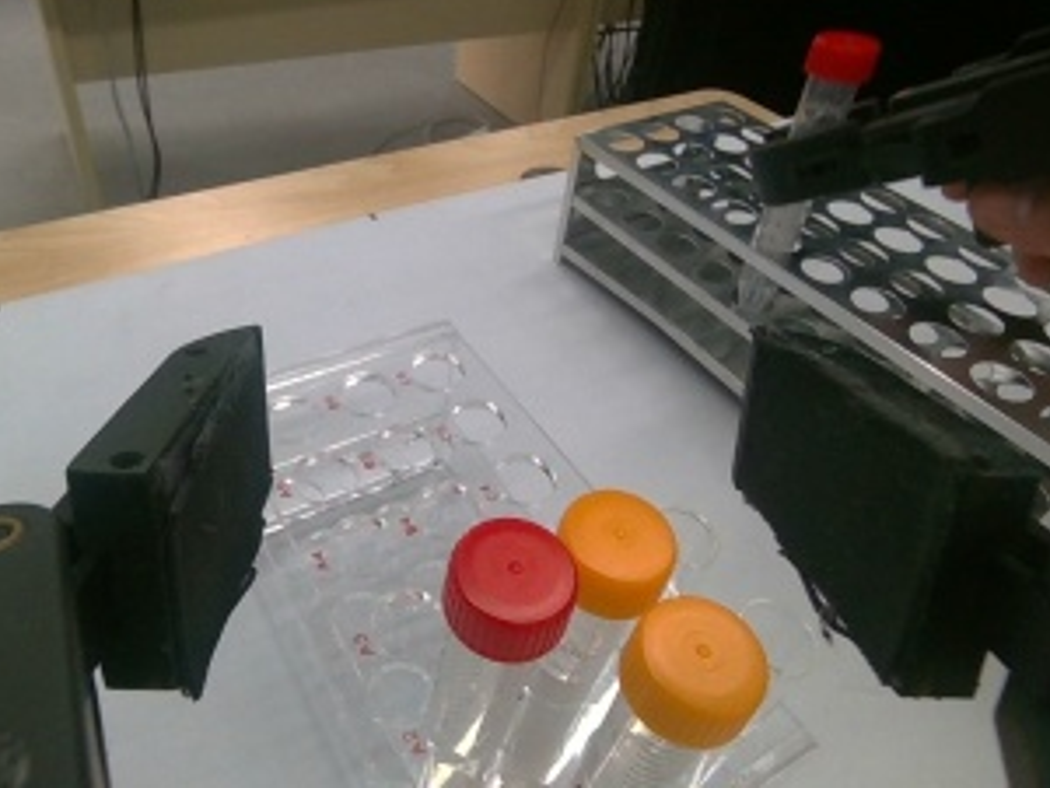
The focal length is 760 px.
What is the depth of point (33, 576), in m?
0.062
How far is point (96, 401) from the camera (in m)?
0.314
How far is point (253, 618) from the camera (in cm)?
24.7
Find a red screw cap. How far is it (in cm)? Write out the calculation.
Pixel: (512, 569)
Edges: (509, 520), (509, 660)
Apparent size = 660 - 520 = 140 px
Physical size ~ 2.2 cm
Distance = focal length * physical size / apparent size = 760 * 2.2 / 140 = 11.9 cm
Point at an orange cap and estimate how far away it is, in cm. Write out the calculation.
Pixel: (691, 674)
Edges: (654, 731), (732, 614)
Apparent size = sqrt((732 - 654)**2 + (731 - 614)**2) = 141 px
Physical size ~ 2.2 cm
Distance = focal length * physical size / apparent size = 760 * 2.2 / 141 = 11.9 cm
